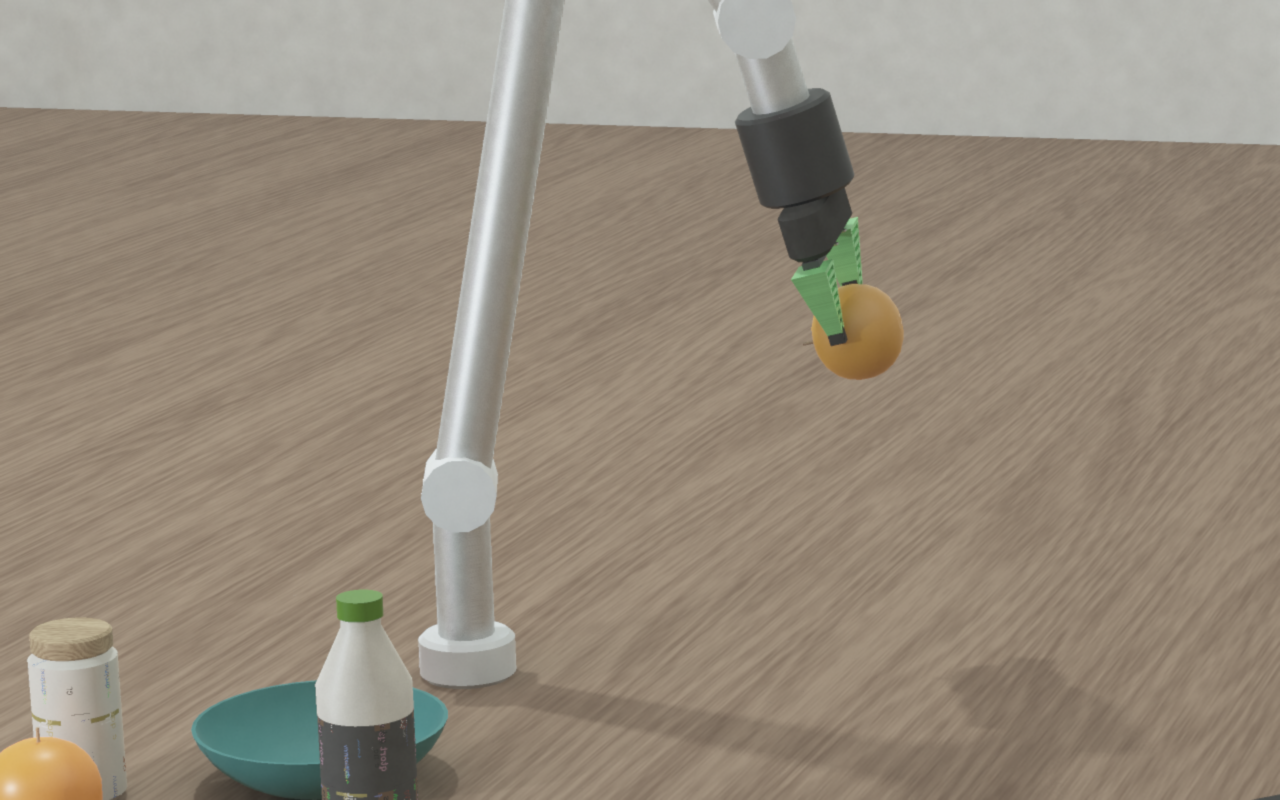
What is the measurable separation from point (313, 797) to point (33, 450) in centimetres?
112.6

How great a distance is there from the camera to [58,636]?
218.6 cm

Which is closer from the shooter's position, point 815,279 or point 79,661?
point 79,661

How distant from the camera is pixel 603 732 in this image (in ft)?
7.650

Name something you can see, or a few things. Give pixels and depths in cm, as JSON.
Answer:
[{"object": "bottle", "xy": [365, 709], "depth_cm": 201.4}]

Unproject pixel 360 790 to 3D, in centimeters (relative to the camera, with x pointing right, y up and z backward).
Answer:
(-18.0, -25.1, -202.6)

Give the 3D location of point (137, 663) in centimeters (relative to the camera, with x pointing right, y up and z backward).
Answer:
(-40.2, -21.1, -252.7)

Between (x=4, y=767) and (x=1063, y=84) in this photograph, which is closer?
(x=4, y=767)

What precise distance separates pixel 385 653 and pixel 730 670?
1.640ft

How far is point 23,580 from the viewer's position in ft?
9.074

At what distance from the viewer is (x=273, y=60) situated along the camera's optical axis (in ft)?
18.072

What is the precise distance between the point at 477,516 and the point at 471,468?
38 millimetres

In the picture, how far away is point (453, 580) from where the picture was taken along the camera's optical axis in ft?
7.981

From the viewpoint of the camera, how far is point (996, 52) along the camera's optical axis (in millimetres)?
5016

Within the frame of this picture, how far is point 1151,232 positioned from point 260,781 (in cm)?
228.8

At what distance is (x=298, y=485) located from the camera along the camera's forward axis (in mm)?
3054

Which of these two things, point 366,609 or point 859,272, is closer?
point 366,609

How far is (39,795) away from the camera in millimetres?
2096
